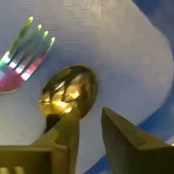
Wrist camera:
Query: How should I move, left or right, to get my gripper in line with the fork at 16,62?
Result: left
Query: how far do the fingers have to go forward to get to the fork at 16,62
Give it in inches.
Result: 1.4
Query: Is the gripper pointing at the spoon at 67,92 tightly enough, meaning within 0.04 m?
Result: Yes.
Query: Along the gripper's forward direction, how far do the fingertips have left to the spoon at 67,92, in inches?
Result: 0.8
